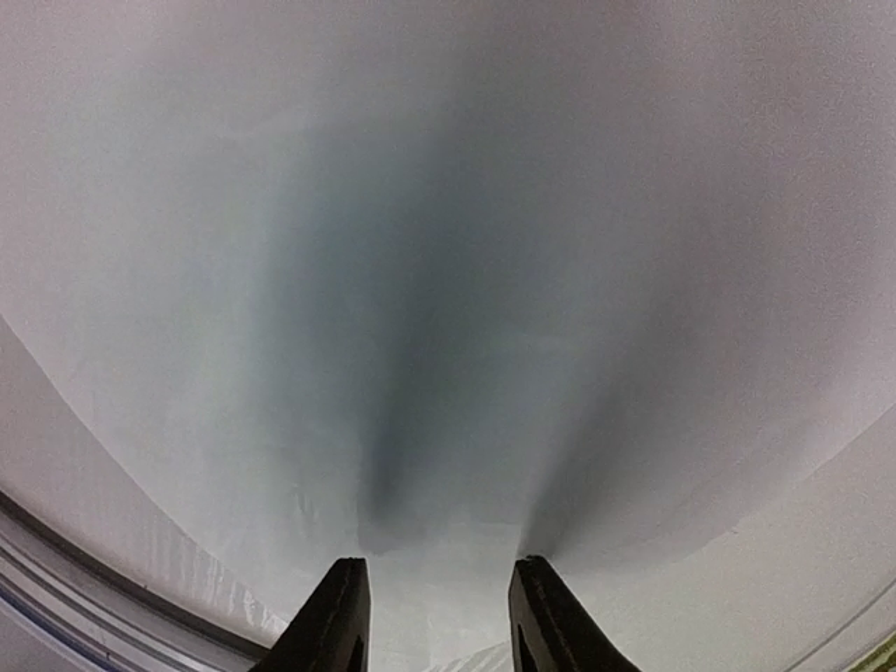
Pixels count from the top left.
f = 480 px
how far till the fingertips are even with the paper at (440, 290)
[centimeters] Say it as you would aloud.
Two centimetres
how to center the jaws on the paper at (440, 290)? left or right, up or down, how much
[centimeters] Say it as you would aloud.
Left zero centimetres, up six centimetres
